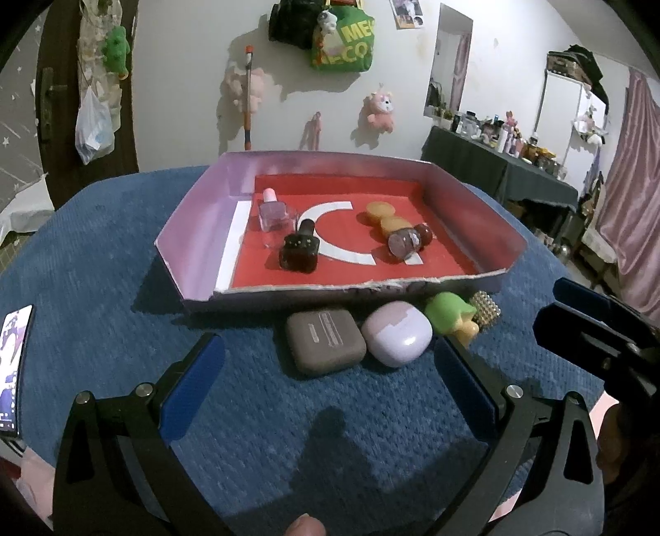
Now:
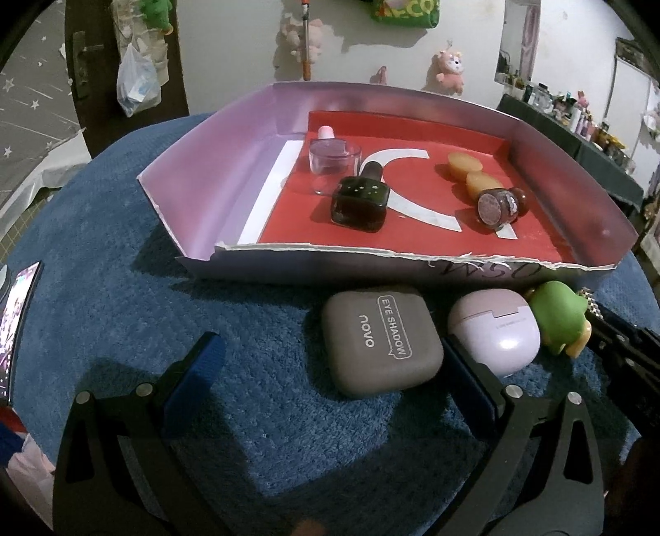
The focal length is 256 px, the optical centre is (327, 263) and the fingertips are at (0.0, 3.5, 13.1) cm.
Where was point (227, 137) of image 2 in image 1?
[198, 207]
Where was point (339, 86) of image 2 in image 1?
[278, 153]
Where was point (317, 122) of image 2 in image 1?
[262, 185]
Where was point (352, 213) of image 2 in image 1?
[293, 261]
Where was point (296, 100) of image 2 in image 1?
[244, 166]
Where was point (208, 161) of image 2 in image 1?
[189, 228]
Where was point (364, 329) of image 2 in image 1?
[311, 332]
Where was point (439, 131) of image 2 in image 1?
[362, 184]
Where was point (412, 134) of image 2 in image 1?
[339, 188]
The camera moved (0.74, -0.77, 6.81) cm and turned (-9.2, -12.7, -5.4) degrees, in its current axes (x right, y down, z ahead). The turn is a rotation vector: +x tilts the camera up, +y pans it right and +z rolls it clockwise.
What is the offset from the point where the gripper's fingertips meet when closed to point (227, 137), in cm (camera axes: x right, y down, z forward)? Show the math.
Match in image 1: (198, 207)
Lens distortion: too large to triangulate
Estimated depth ≈ 16.3 cm
Right of the camera ≈ -7.4 cm
Down from the camera ≈ -9.3 cm
Offset = (right, down, depth) − fingertips = (-7.4, -9.3, 16.3) − (0.0, 3.5, 13.1) = (-7.4, -12.8, 3.2) cm
Between the fingers? no
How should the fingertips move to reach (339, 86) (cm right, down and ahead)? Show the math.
Match in image 1: (278, 153)
Lens distortion: too large to triangulate
Estimated depth ≈ 23.1 cm
Right of the camera ≈ 1.3 cm
Down from the camera ≈ -19.4 cm
Offset = (right, down, depth) − fingertips = (1.3, -19.4, 23.1) − (0.0, 3.5, 13.1) = (1.3, -22.9, 10.0) cm
Between the fingers? no
